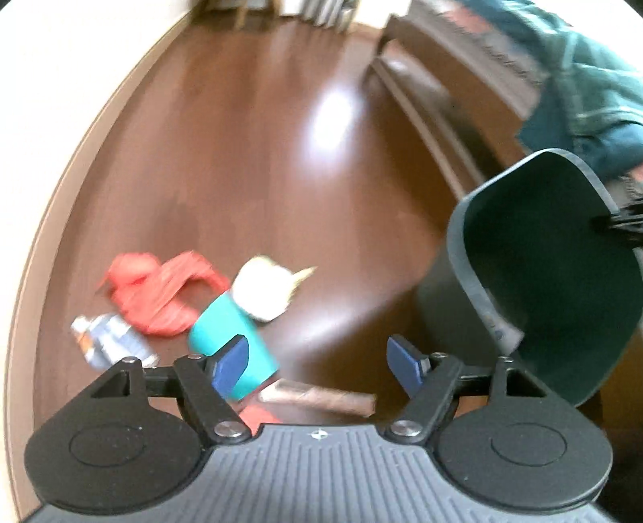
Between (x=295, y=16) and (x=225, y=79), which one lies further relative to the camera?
(x=295, y=16)

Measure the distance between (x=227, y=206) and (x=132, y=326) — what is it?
25.0cm

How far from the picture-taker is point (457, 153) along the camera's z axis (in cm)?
78.7

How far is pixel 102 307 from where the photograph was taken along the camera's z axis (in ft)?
1.081

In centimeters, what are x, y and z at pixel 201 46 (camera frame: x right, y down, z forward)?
(-44.7, -75.8, 79.8)

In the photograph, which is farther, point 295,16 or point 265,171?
point 295,16

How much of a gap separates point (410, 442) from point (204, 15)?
1.700 m

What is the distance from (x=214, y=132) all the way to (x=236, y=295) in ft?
1.255

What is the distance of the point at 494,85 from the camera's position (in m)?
0.568

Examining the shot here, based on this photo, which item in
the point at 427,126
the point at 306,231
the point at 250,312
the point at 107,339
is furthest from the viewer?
the point at 427,126

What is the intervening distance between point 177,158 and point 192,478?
58.1cm

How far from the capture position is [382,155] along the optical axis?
28.01 inches

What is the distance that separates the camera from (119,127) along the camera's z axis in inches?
19.58

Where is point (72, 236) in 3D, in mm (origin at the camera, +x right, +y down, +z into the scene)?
(-410, -39, 355)

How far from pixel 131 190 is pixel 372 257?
1.457 ft

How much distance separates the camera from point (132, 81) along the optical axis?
552 millimetres

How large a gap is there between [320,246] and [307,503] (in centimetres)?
47.0

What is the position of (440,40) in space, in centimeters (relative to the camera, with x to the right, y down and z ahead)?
(35.6, -69.9, 72.2)

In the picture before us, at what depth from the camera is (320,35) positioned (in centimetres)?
117.3

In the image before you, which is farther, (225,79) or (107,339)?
(225,79)

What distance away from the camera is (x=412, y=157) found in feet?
2.484

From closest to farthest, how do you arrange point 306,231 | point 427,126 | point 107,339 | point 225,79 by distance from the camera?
point 107,339 < point 306,231 < point 225,79 < point 427,126

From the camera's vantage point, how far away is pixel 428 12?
731 mm
